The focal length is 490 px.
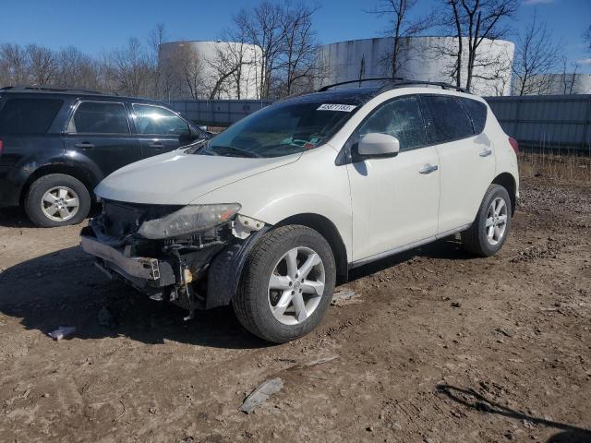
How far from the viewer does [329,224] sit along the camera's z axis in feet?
11.7

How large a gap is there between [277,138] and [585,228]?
195 inches

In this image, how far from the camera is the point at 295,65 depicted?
3675 cm

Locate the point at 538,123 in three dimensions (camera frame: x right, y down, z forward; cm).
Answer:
(1072, -433, 2172)

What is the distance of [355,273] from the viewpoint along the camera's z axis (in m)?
4.87

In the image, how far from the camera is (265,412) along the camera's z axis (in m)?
2.66

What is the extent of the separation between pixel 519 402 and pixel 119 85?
51989 mm

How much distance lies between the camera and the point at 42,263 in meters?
5.10

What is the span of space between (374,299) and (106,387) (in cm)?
227

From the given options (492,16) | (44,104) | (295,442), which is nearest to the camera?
(295,442)

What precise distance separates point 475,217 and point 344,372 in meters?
2.67

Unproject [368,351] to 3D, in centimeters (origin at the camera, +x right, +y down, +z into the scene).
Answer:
(50, 88, 334)

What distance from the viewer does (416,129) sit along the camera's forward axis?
434 centimetres

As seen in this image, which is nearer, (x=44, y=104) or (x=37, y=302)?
(x=37, y=302)

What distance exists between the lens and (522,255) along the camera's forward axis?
553 centimetres

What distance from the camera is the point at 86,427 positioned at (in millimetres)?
2543

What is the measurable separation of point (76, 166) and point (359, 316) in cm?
472

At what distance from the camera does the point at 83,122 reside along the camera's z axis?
689cm

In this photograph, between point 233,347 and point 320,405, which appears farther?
point 233,347

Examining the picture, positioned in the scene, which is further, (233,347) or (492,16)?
(492,16)

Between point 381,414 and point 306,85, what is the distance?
36.4 m

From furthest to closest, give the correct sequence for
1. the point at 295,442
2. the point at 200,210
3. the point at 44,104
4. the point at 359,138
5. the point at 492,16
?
1. the point at 492,16
2. the point at 44,104
3. the point at 359,138
4. the point at 200,210
5. the point at 295,442

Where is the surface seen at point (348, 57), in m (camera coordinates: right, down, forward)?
(4.84, -14.95, 44.97)
